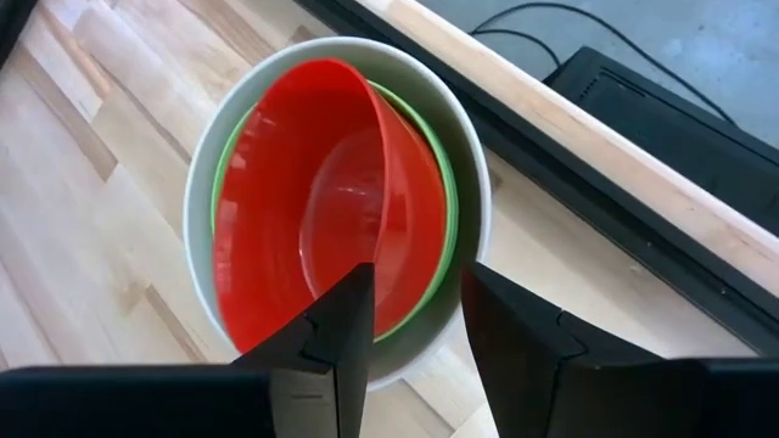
(1) hmm, the white bowl @ (385, 65)... left of my hand or right? Tell me briefly.
Solution: It's left for the white bowl @ (385, 65).
(2) How far does the TCP still need to travel forward to reach the level of the white bowl @ (385, 65)? Tell me briefly.
Solution: I'd say 7.8 cm.
(3) Find the left/right offset of the red bowl @ (334, 201) relative to the tips of the gripper. Tell me briefly.
Solution: Best guess: 3.7 cm to the left.
